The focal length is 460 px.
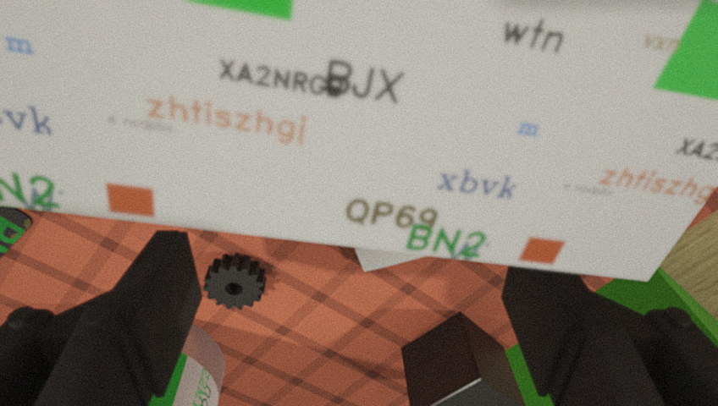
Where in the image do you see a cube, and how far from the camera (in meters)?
[459, 367], 0.175 meters

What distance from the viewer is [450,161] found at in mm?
68

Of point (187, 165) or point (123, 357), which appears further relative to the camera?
point (123, 357)

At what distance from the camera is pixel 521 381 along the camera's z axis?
1.181m

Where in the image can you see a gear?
(236, 273)

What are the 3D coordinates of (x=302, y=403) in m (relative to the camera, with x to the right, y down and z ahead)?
(-0.027, 0.098, 0.223)

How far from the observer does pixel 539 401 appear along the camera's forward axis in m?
1.115

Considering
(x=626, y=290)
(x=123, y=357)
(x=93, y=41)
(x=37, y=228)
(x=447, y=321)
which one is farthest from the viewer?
(x=626, y=290)

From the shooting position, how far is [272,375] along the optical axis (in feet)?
0.689

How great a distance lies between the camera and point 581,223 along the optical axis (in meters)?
0.076

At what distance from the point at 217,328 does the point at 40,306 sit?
67 millimetres

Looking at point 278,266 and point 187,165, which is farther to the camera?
point 278,266

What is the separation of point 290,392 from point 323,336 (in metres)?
0.043

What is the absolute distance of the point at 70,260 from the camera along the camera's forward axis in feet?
0.547

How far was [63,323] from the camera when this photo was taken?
93mm

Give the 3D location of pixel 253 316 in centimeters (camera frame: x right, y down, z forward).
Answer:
(-4.3, 4.7, 18.8)

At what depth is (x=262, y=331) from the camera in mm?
193

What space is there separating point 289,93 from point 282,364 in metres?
0.171
